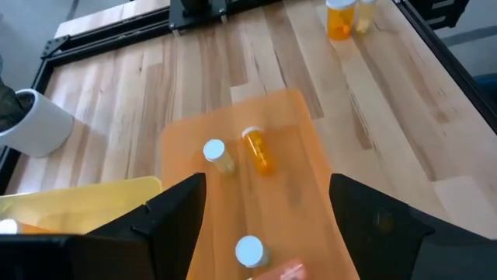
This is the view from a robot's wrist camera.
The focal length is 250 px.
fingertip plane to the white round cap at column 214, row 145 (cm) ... 19
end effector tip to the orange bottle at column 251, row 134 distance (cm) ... 25
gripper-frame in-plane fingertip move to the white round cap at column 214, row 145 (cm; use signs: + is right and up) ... [-5, -5]
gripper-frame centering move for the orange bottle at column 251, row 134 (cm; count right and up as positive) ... [-1, -6]
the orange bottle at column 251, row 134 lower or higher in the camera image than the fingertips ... higher
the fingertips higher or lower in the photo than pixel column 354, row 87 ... lower
